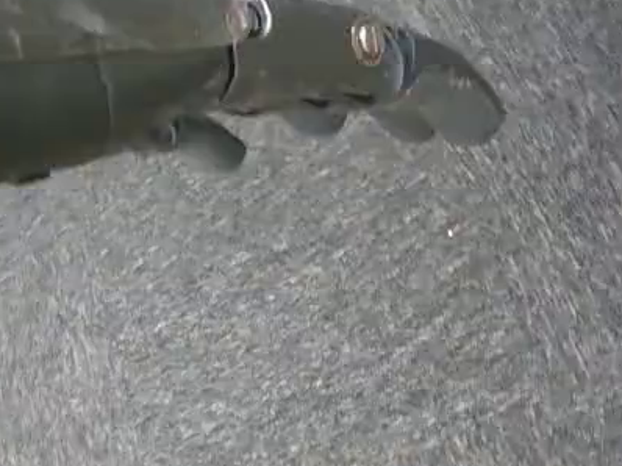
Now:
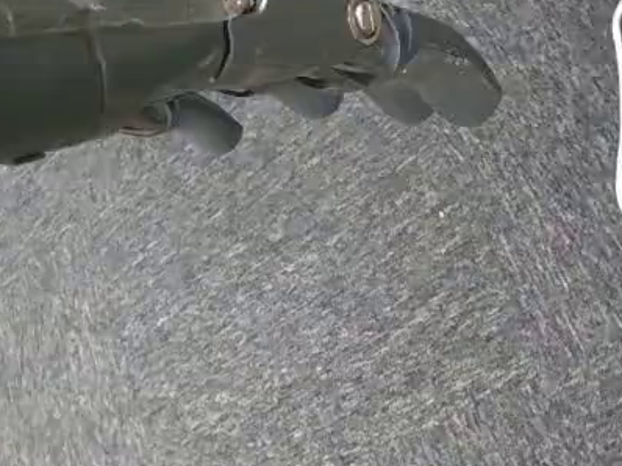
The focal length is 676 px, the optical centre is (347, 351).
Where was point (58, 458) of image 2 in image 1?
[46, 461]
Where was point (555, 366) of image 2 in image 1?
[560, 392]
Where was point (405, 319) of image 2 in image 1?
[409, 337]
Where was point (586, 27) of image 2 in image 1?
[603, 53]
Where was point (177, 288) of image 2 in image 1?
[177, 294]
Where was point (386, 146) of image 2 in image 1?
[397, 162]
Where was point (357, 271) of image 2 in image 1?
[361, 286]
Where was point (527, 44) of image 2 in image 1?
[543, 67]
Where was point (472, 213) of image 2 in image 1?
[481, 234]
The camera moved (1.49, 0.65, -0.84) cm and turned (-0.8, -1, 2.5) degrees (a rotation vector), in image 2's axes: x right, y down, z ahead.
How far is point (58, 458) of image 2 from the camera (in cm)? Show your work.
Match in image 1: (46, 461)
Lens distortion: small
Without the rotation = (46, 461) rotated by (0.8, 1, -2.5) degrees = (66, 463)
Shift in x = 66 - 58 = 8 px, too small to triangulate
Depth ≈ 104.1 cm
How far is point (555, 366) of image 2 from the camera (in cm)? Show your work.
Match in image 1: (560, 392)
Lens distortion: small
Without the rotation = (560, 392) rotated by (0.8, 1, -2.5) degrees = (574, 373)
Shift in x = 574 - 555 = 19 px
Pixels from centre = 574 - 347 = 227 px
Depth = (focal length * move right - pixels from centre * move ahead) / shift = (676 * 1.49 - 227 * (-0.84)) / 19 = (1007.24 - (-190.68)) / 19 = 1197.92 / 19 = 63.0 cm
